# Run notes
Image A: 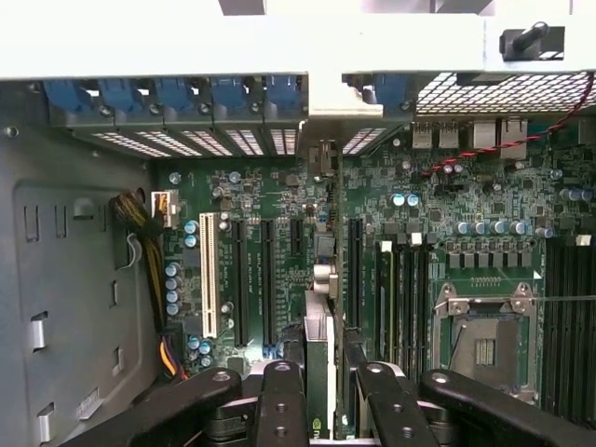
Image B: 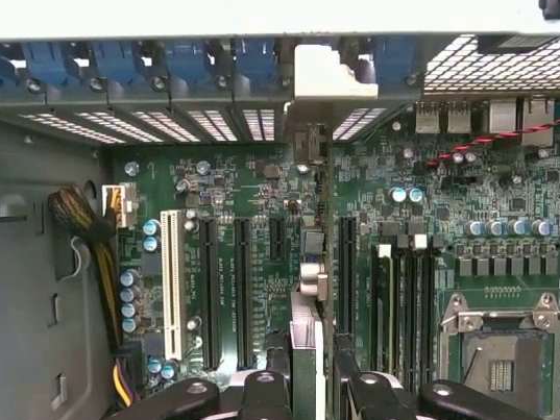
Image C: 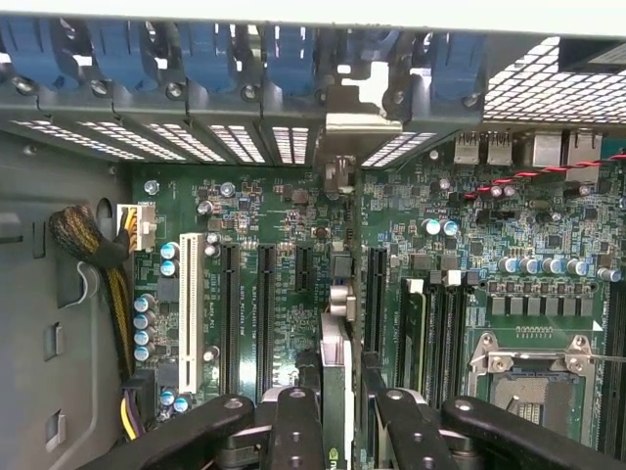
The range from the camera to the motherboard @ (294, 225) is 0.216 m.
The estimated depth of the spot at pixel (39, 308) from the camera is 0.149 m.
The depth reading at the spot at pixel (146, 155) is 0.185 m.
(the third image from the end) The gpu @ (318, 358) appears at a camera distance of 0.129 m.
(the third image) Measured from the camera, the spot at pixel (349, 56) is 0.102 m away.
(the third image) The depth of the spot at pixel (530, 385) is 0.223 m.
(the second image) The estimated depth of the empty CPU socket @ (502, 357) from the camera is 0.245 m.
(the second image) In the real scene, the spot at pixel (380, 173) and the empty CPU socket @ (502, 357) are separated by 0.135 m, point to point.
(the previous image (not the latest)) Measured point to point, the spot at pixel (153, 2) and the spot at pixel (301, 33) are 0.034 m apart.
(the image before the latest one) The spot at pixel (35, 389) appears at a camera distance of 0.172 m.
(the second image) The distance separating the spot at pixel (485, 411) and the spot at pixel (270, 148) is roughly 0.181 m.
